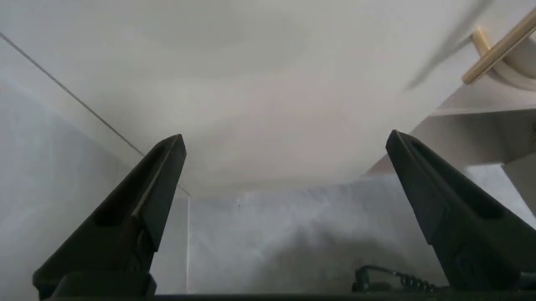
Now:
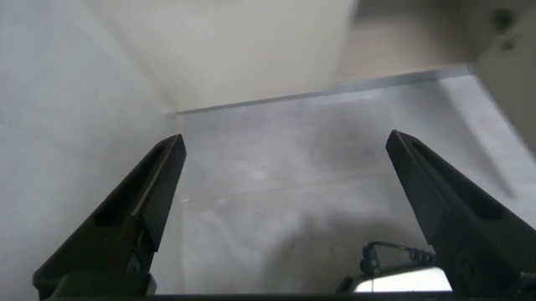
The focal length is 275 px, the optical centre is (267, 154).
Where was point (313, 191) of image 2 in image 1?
[310, 210]
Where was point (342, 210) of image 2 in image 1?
[337, 230]
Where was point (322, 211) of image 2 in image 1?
[318, 230]
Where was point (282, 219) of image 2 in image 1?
[278, 235]
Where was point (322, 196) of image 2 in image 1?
[319, 215]
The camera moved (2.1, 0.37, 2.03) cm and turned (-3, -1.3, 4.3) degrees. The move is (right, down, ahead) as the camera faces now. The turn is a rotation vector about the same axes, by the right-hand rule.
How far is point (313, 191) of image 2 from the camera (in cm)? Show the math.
Match in image 1: (310, 210)
Lens distortion: small
With the camera's turn undone = (310, 210) rotated by (3, 1.3, -4.3) degrees = (320, 192)
Disparity in x = 320 - 313 = 7 px, too small to triangulate
Estimated depth: about 73.1 cm
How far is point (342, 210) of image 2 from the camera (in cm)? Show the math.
Match in image 1: (337, 230)
Lens distortion: small
With the camera's turn undone = (337, 230) rotated by (3, 1.3, -4.3) degrees = (348, 210)
Disparity in x = 348 - 342 = 6 px, too small to triangulate
Estimated depth: about 71.4 cm
